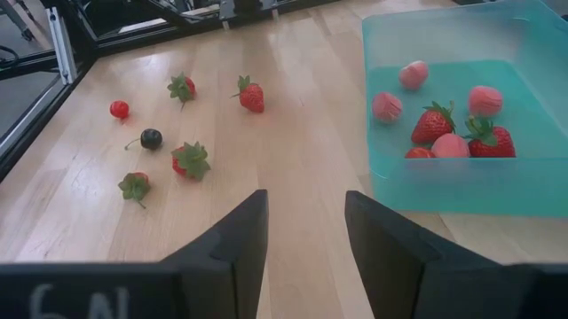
If I'm looking through this camera, how far away is pixel (408, 163)?
Answer:
19.4 centimeters
Looking at this photo, what's the depth of the tupperware at (497, 177)?
Answer:
18.9 centimeters
Let me know the depth of pixel (489, 177).
Answer:
19.0 centimeters
does pixel (448, 131) sit further than 10 centimeters away from the lens
Return a boolean.
Answer:
True
Does pixel (271, 151) appear deeper in the image than pixel (389, 61)? Return a boolean.
Answer:
False
Depth estimate for pixel (250, 178), please.
Answer:
29.2 centimeters
